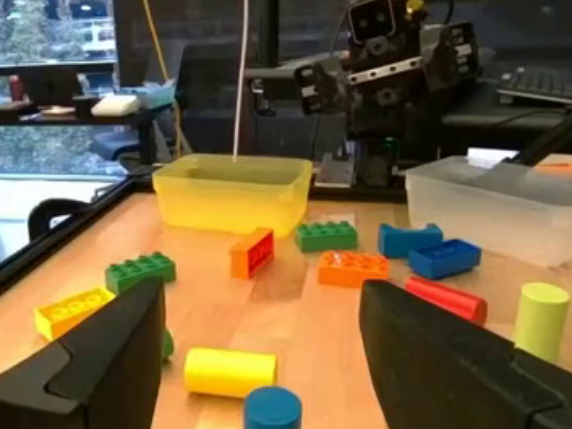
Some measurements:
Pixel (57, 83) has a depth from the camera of 231 cm.
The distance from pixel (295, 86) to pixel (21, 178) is 334 cm.
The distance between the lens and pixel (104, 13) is 310 cm.
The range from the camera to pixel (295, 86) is 59 cm.
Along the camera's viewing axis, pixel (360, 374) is 39 cm out.
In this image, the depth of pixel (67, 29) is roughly 313 cm.
